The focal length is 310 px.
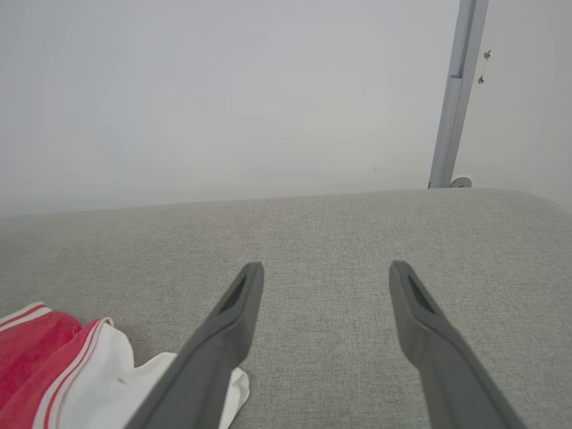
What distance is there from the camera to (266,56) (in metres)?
0.450

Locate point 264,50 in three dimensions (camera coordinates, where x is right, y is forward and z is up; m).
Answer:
(-0.030, 0.445, 0.231)

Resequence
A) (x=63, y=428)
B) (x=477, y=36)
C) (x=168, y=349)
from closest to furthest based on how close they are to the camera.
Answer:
(x=63, y=428), (x=168, y=349), (x=477, y=36)

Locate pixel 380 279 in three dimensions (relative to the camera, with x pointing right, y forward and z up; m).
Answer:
(0.081, 0.261, -0.056)

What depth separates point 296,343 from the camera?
0.222 meters

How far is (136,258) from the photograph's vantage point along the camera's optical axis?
0.321m

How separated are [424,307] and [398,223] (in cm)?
25.9

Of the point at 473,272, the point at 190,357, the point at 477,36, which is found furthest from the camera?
the point at 477,36

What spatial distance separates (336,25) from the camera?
16.59 inches

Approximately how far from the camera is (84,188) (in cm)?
58.2

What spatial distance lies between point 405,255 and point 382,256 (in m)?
0.021

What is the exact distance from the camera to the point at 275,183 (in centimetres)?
56.2

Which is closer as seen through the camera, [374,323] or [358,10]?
[374,323]

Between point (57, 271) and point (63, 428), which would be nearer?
point (63, 428)

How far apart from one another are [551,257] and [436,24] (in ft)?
1.112

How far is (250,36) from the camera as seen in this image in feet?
1.432

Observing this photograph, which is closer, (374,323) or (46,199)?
(374,323)

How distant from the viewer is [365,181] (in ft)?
1.814

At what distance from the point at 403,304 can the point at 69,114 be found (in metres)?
0.586

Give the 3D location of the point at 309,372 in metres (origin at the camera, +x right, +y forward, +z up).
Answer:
(0.016, 0.204, -0.105)

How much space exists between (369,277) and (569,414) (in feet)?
0.504

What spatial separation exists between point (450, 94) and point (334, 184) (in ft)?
0.826

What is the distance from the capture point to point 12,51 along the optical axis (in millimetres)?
459
